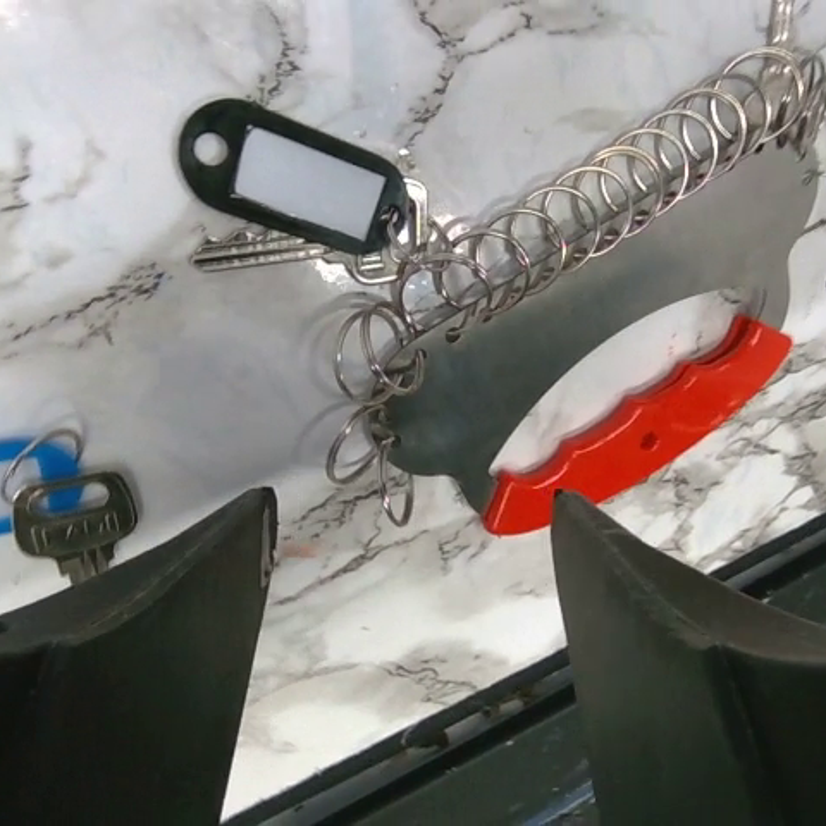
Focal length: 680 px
If things can only be pushed leftward in the camera's view, which of the black tag at column 260, row 167 or the key at column 78, row 537 should be pushed to widen the gap between them?
Options: the black tag | the key
the key
Someone sharing the camera's viewpoint is told to glance toward the key at column 78, row 537. With 12 o'clock straight ahead, should they glance nearer 9 o'clock or 3 o'clock?
Options: 3 o'clock | 9 o'clock
9 o'clock
